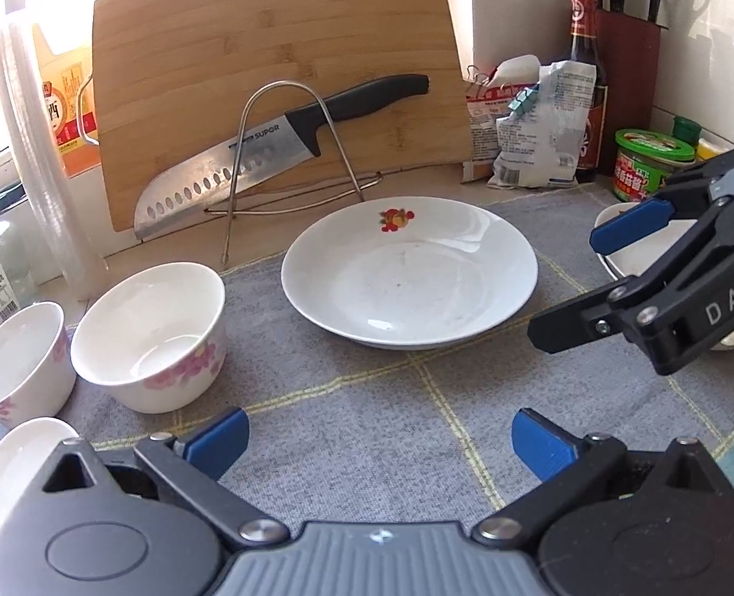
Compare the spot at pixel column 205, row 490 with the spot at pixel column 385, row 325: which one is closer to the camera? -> spot at pixel column 205, row 490
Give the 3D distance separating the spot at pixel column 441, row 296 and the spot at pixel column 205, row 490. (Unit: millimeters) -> 236
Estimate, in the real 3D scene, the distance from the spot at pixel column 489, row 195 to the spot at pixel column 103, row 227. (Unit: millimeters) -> 433
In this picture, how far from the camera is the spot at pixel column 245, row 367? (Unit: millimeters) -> 255
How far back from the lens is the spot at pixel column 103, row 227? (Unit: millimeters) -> 384
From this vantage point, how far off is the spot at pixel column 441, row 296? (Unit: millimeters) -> 287
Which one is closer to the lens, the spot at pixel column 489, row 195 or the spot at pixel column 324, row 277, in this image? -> spot at pixel column 324, row 277
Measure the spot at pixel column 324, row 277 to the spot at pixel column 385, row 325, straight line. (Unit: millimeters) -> 66
